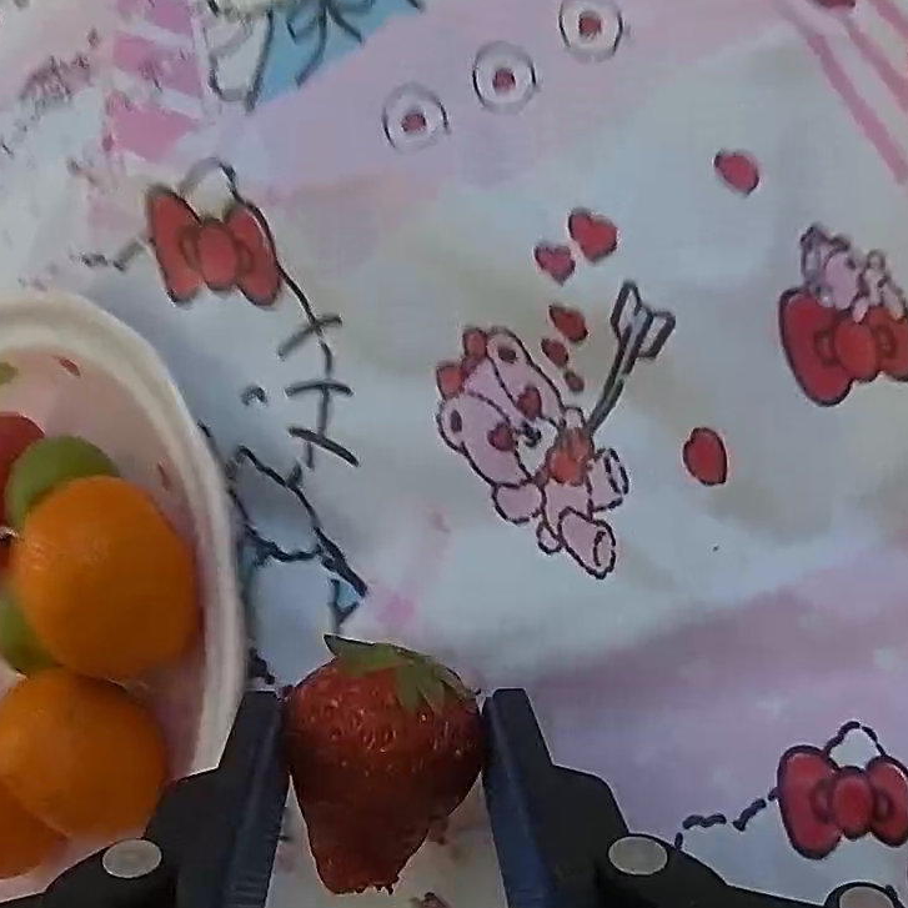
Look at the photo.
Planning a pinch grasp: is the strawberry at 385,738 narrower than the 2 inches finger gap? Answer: yes
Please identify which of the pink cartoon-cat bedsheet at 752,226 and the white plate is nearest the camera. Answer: That's the pink cartoon-cat bedsheet.
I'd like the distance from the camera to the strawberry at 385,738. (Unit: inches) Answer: I'd estimate 4.1 inches.
